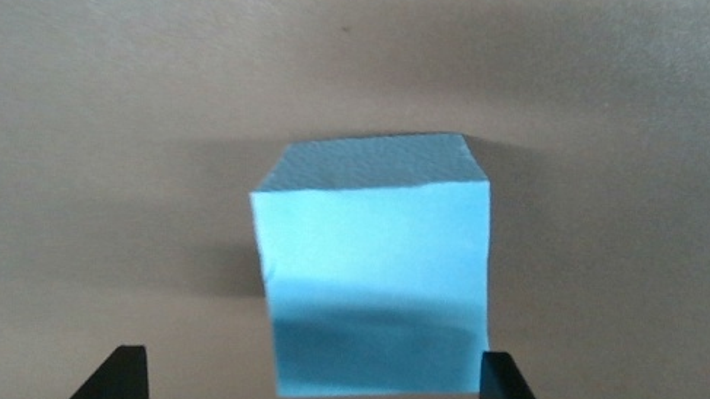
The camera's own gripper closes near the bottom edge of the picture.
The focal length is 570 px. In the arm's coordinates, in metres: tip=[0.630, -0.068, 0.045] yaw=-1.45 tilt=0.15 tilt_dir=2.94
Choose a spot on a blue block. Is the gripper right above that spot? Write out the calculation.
Blue block: at (375, 268)
Going straight down, the gripper lands at: (327, 311)
Offset right in the image ≈ 0.018 m
Offset up in the image ≈ 0.042 m
Image right, in the arm's axes = (cos(yaw), sin(yaw)) = (cos(-1.45), sin(-1.45)) = (0.121, -0.993)
Image up, in the arm's axes = (-sin(yaw), cos(yaw)) = (0.993, 0.121)
Move = offset right * image right + offset up * image up = 0.018 * (0.121, -0.993) + 0.042 * (0.993, 0.121) = (0.044, -0.013) m
Target = tip + move = (0.630, -0.068) + (0.044, -0.013) = (0.674, -0.081) m
Distance to move = sqrt(0.044^2 + (-0.013)^2) = 0.046 m
Lined up (within 0.02 m)? 0.046 >= 0.02, so no
